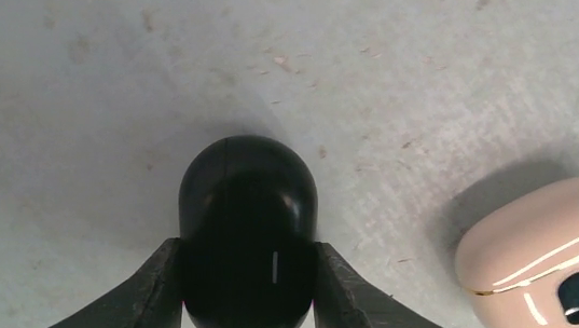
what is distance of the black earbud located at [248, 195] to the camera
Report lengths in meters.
Around 0.124 m.
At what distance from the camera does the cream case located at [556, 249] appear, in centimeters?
That's 13.1 cm.
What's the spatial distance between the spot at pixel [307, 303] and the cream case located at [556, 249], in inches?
~2.8 in
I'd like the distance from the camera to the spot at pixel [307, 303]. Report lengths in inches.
The spot at pixel [307, 303] sits about 5.4 in away.
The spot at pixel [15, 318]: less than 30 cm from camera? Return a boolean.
True
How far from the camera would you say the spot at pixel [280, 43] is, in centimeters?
About 13.4 cm from the camera.
